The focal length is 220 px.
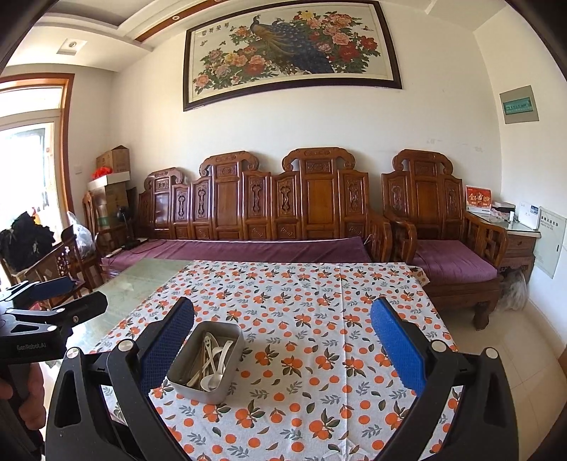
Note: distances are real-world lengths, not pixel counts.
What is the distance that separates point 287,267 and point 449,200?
1337 mm

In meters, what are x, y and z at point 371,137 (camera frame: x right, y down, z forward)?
(0.642, -0.737, 1.361)

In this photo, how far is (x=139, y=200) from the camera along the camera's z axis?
1.865m

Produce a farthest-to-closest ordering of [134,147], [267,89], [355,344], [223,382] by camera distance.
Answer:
[134,147], [267,89], [355,344], [223,382]

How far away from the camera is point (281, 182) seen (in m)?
1.549

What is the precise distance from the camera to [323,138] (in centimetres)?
144.4

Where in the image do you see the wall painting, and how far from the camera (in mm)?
(291, 53), 1237 mm

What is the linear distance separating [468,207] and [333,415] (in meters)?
1.723

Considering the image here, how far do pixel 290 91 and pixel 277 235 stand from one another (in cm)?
110.7

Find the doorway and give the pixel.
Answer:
(32, 167)

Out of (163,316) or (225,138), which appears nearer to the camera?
(163,316)

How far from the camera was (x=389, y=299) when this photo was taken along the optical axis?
0.617m

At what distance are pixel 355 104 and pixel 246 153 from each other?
90.0cm

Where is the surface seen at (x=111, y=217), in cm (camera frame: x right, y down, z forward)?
(-162.9, -20.8, 161.4)

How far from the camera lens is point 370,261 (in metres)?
1.116

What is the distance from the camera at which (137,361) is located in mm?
62

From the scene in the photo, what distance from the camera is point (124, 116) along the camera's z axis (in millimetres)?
1681

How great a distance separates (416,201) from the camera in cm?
133.1

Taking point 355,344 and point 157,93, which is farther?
point 157,93
